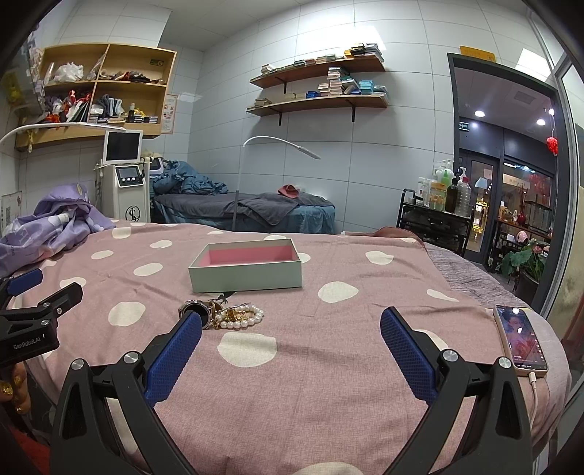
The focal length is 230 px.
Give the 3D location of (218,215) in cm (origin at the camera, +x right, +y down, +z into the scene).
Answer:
(-44.0, -18.3, 129.5)

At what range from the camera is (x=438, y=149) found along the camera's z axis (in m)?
1.110

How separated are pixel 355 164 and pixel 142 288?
150.7 cm

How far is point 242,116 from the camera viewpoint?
202.1 centimetres

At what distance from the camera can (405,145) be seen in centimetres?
123.7

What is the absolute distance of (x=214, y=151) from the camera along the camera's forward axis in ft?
7.804

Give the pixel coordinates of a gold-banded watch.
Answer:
(197, 308)

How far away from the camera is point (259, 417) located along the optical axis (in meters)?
0.145

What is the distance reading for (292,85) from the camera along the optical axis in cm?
161.1

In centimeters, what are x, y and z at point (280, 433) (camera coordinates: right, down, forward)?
(-0.9, 14.7, 13.0)

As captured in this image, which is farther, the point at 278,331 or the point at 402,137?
the point at 402,137

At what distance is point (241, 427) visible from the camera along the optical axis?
13.4 centimetres

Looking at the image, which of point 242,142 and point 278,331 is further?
point 242,142

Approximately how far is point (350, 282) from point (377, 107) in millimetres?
1448

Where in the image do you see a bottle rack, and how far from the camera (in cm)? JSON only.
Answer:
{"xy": [438, 216], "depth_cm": 82.0}

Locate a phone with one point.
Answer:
(520, 338)

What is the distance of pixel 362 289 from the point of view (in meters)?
0.367

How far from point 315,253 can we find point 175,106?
3130 millimetres

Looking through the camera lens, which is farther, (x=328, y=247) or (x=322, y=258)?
(x=328, y=247)

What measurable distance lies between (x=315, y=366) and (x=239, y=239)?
1.697 ft

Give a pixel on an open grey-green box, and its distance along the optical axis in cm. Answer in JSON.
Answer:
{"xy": [246, 269], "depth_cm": 37.0}

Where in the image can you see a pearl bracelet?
(241, 318)
